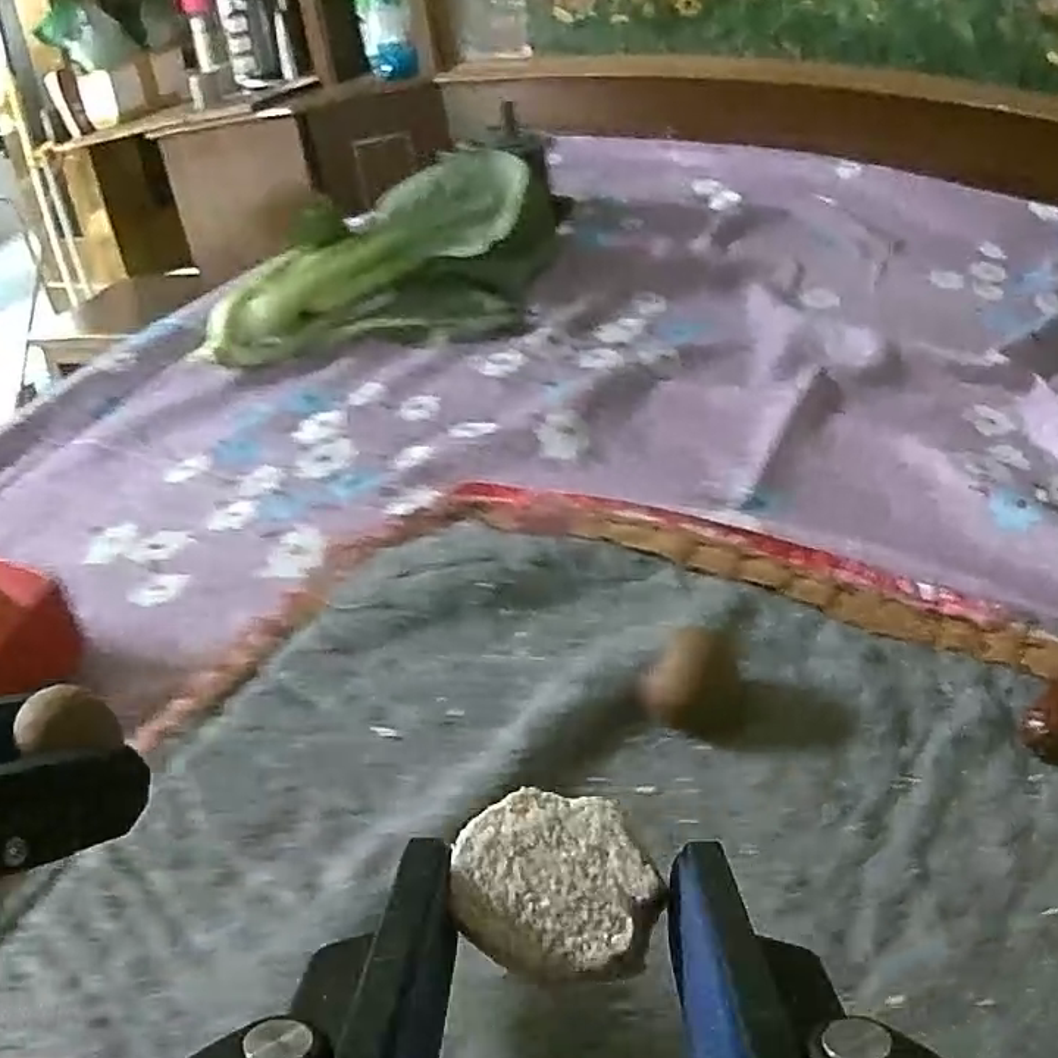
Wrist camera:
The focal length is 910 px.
What's the spatial distance between the small brown round fruit seen at column 60, row 714 and the white chunk seen at column 550, row 880?
about 0.104 meters

Hey, how wide's the white chunk seen at column 550, row 880?
about 0.028 meters

Need to know the nearer one: the small brown round fruit seen at column 60, row 714 or the white chunk seen at column 550, row 880.
the white chunk

